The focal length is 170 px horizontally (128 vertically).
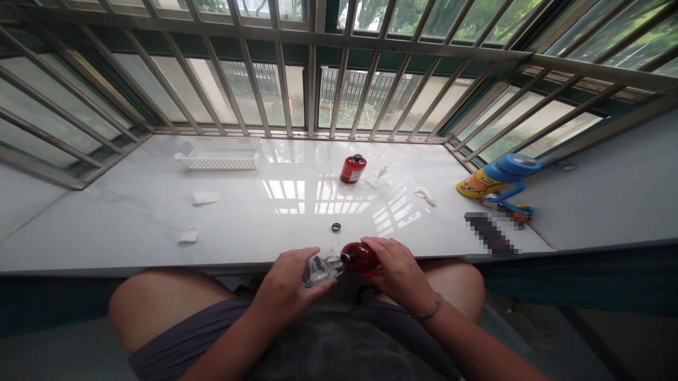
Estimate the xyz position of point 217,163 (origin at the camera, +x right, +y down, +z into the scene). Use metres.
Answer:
(-0.427, -0.124, 0.550)

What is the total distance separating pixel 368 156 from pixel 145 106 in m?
0.999

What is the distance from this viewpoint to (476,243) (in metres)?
0.582

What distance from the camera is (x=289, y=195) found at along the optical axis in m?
1.357

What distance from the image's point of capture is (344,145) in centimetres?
79.6

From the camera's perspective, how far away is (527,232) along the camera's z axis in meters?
0.607

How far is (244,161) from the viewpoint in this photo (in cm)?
55.6

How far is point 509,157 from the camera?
1.717 feet

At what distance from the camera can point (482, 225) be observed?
1.938 feet

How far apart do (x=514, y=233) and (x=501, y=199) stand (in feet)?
0.534

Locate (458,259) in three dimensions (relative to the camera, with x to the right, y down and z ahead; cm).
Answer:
(37.6, 28.9, 56.6)

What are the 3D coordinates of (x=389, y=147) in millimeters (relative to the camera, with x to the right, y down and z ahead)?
(250, -282, 846)

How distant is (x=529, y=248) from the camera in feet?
1.950

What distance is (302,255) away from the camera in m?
0.297
